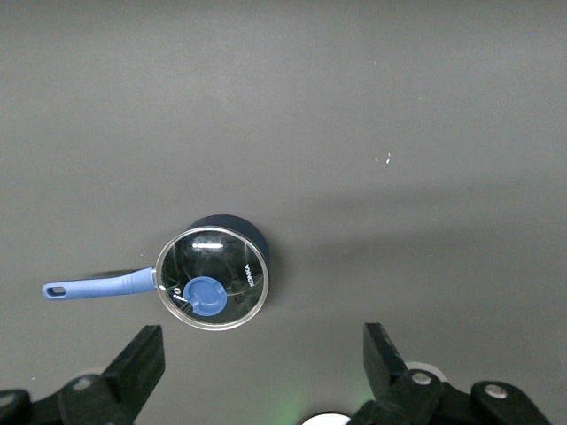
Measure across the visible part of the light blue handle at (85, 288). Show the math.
True size ≈ 18.0 cm
Endpoints: (44, 295), (152, 278)
Size in pixels = √((152 - 44)² + (295 - 278)²) = 109 px
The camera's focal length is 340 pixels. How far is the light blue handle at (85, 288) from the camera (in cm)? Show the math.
Distance = focal length · true size / size in pixels = 340 · 18.0 / 109 = 56.1 cm
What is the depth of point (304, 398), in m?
0.677
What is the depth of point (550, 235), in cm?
57.4
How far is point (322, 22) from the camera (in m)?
0.492
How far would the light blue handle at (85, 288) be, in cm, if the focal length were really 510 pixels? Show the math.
Distance = focal length · true size / size in pixels = 510 · 18.0 / 109 = 84.2 cm
